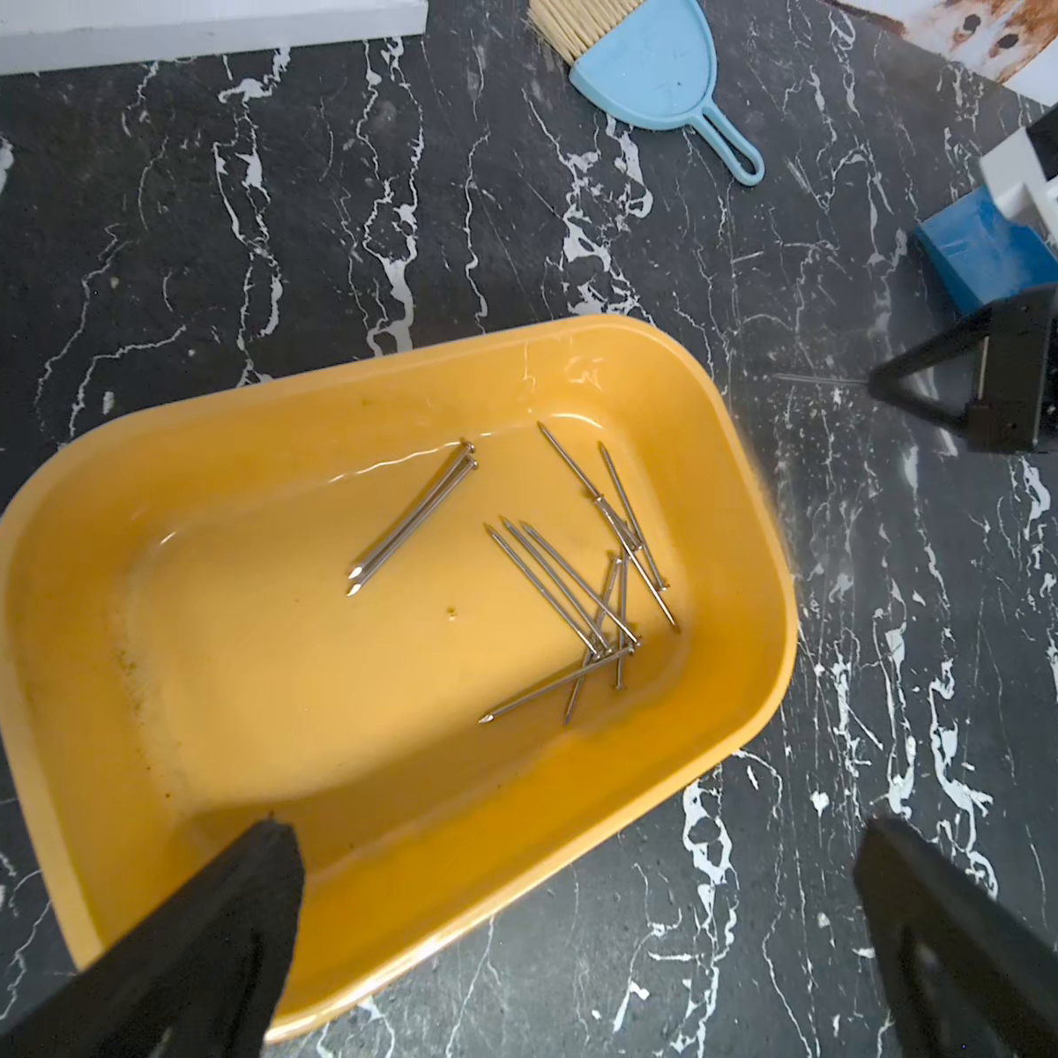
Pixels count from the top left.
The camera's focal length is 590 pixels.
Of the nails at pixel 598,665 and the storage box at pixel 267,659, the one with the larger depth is the nails.
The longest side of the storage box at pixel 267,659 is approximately 24.4 cm.
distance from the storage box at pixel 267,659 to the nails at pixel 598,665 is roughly 13.1 cm
